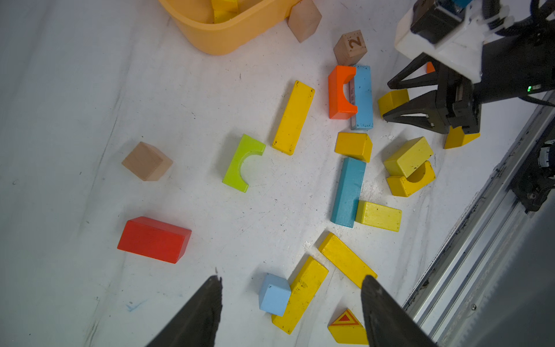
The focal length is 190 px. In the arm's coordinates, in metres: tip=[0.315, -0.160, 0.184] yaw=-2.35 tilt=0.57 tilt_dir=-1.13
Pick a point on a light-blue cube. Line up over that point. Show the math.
Light-blue cube: pixel (274, 294)
Where the gripper would land: (259, 222)
Error right in the image: about 0.016 m
Error up in the image: about -0.076 m
Image right, in the arm's axes = (cos(yaw), sin(yaw)) = (cos(-2.35), sin(-2.35)) = (-0.703, -0.711)
Image up, in the arm's axes = (-sin(yaw), cos(yaw)) = (0.711, -0.703)
Move = error right * image right + error up * image up = 0.016 * (-0.703, -0.711) + (-0.076) * (0.711, -0.703) = (-0.065, 0.042) m
New position = tip + move = (0.315, -0.160) + (-0.065, 0.042) = (0.250, -0.118) m
Distance to move = sqrt((-0.065)^2 + 0.042^2) = 0.077 m
Lined up to begin with (within 0.02 m)? 0.077 >= 0.02, so no
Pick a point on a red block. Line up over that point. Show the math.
Red block: pixel (153, 239)
Where the gripper would land: (259, 222)
Error right in the image: about -0.115 m
Error up in the image: about -0.007 m
Image right, in the arm's axes = (cos(yaw), sin(yaw)) = (cos(-2.35), sin(-2.35)) = (-0.703, -0.711)
Image up, in the arm's axes = (-sin(yaw), cos(yaw)) = (0.711, -0.703)
Move = error right * image right + error up * image up = -0.115 * (-0.703, -0.711) + (-0.007) * (0.711, -0.703) = (0.076, 0.087) m
New position = tip + move = (0.315, -0.160) + (0.076, 0.087) = (0.391, -0.073) m
Distance to move = sqrt(0.076^2 + 0.087^2) = 0.116 m
Lined up to begin with (within 0.02 m)? 0.116 >= 0.02, so no
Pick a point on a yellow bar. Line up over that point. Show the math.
Yellow bar: pixel (293, 118)
Where the gripper would land: (259, 222)
Error right in the image: about 0.043 m
Error up in the image: about 0.130 m
Image right, in the arm's axes = (cos(yaw), sin(yaw)) = (cos(-2.35), sin(-2.35)) = (-0.703, -0.711)
Image up, in the arm's axes = (-sin(yaw), cos(yaw)) = (0.711, -0.703)
Move = error right * image right + error up * image up = 0.043 * (-0.703, -0.711) + 0.130 * (0.711, -0.703) = (0.062, -0.122) m
New position = tip + move = (0.315, -0.160) + (0.062, -0.122) = (0.377, -0.282) m
Distance to move = sqrt(0.062^2 + (-0.122)^2) = 0.137 m
Lined up to begin with (within 0.02 m)? 0.137 >= 0.02, so no
